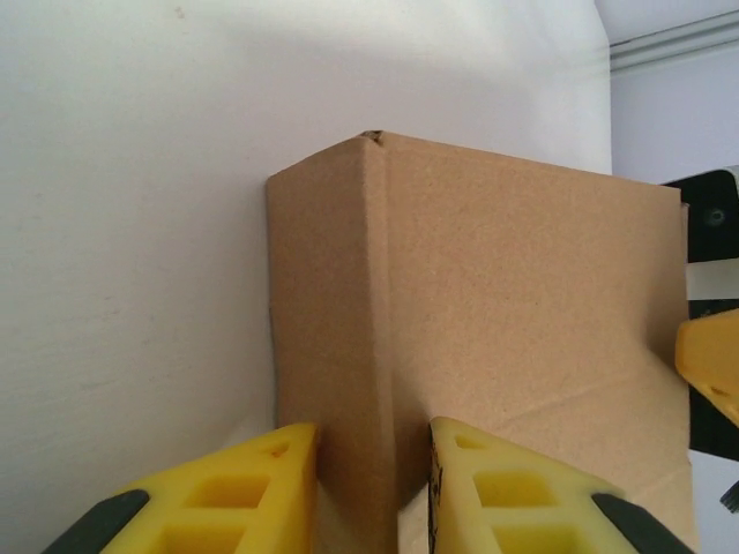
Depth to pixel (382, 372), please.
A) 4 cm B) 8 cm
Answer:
B)
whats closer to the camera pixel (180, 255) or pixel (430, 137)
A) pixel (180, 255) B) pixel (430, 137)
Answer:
A)
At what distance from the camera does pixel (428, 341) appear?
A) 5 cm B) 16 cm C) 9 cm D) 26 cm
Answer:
C)
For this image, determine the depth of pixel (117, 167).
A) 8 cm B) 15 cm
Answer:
A)
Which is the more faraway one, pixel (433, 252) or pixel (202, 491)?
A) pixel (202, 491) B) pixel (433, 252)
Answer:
B)
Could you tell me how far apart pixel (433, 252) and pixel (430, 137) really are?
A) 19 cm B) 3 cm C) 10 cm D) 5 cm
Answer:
C)
